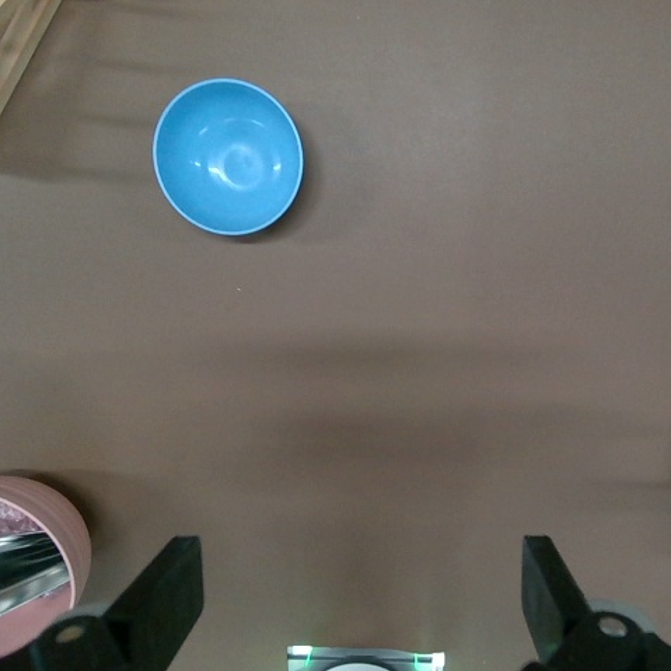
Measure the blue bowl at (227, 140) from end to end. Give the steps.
Physical size ≈ 13.5 cm
Edge pixels: (176, 208), (279, 105)
Apparent size = sqrt((279 - 176)^2 + (208 - 105)^2) = 146 px
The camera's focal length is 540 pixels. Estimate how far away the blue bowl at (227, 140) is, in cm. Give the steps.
Distance = focal length * physical size / apparent size = 540 * 13.5 / 146 = 49.9 cm
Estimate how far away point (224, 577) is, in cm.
64.0
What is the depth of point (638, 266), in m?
0.56
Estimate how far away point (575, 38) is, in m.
0.52
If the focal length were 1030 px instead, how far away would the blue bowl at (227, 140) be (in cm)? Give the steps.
Distance = focal length * physical size / apparent size = 1030 * 13.5 / 146 = 95.2 cm
